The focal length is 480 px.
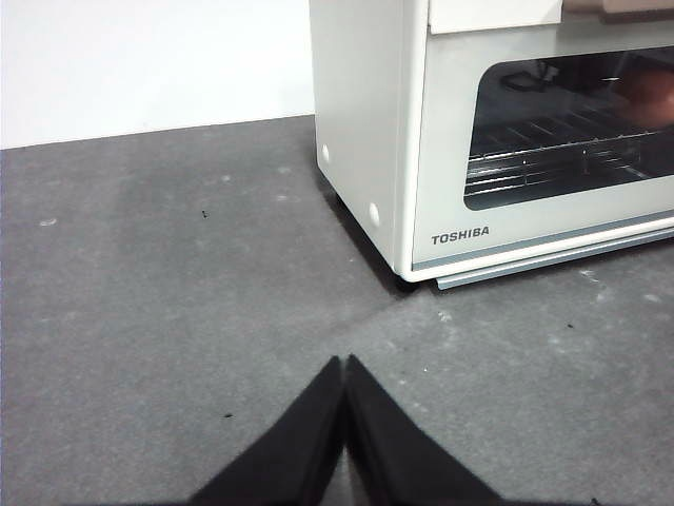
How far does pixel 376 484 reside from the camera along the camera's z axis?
71 millimetres

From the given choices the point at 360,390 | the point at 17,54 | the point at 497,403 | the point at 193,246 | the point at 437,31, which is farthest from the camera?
the point at 17,54

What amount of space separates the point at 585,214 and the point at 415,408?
0.609ft

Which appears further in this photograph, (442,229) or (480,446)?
(442,229)

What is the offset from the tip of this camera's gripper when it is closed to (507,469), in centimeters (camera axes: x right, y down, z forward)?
(7.7, 7.4, 10.7)

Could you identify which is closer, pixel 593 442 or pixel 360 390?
pixel 360 390

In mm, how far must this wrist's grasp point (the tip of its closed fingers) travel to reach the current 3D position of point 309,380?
164

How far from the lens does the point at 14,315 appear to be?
1.099 ft

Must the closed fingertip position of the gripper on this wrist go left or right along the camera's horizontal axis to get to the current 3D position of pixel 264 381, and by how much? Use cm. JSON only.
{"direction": "left", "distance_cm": 4.8}

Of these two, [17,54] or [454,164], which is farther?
[17,54]

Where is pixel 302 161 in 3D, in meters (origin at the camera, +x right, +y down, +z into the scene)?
(-0.050, -0.109, 0.567)

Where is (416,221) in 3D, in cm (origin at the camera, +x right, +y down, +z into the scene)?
(4.4, -1.9, 29.1)

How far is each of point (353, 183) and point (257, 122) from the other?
1.237 feet

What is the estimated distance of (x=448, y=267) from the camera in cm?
31.7

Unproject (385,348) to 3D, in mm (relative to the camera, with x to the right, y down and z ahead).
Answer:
(26, 60, 300)

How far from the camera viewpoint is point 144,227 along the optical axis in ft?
1.439

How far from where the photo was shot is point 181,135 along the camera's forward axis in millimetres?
655

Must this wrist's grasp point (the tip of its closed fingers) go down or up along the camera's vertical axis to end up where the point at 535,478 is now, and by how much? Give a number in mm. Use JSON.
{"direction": "down", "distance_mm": 76}

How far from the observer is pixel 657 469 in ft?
0.746

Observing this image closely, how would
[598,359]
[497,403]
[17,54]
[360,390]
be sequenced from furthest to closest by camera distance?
[17,54]
[598,359]
[497,403]
[360,390]

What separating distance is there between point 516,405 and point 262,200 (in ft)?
1.027

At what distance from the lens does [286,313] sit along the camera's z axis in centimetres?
33.0

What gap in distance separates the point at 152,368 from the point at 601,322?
288 mm

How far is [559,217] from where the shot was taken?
1.077 feet

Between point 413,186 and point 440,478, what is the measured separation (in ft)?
0.723

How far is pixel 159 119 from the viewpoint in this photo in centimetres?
65.6

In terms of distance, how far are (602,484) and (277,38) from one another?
0.613m
